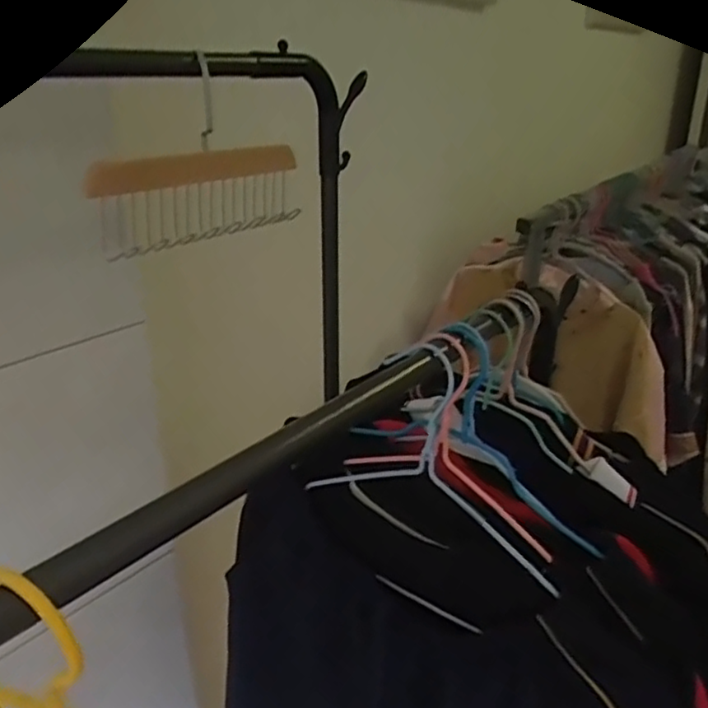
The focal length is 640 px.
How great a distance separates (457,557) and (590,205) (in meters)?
1.063

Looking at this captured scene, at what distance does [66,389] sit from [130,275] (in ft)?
0.476

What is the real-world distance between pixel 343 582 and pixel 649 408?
35.50 inches

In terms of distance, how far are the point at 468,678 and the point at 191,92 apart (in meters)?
0.561

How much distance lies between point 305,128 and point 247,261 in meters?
0.182

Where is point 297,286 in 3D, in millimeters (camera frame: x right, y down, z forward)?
(-73, -88, 832)

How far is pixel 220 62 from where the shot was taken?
62.0cm

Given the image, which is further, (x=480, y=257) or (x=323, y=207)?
(x=480, y=257)

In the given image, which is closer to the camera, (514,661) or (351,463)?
(514,661)

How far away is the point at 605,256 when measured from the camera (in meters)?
1.316

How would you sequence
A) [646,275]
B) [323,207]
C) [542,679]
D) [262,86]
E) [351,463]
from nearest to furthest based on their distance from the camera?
[542,679] < [351,463] < [262,86] < [323,207] < [646,275]

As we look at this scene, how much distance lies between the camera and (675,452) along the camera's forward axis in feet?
4.117

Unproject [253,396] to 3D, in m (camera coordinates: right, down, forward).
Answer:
(-0.135, 0.057, 0.865)

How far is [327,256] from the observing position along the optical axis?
0.825 m

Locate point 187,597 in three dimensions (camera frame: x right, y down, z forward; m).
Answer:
(-0.217, 0.317, 0.834)

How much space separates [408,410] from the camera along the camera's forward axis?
64.4 cm

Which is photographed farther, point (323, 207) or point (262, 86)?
point (323, 207)

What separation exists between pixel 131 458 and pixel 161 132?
35.5 centimetres

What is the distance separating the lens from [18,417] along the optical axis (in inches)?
26.07

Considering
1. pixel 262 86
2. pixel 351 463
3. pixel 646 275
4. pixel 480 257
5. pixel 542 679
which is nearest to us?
pixel 542 679

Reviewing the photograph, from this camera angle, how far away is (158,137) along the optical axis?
0.615m

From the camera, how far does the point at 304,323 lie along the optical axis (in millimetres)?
849

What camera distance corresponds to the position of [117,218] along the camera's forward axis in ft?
1.840
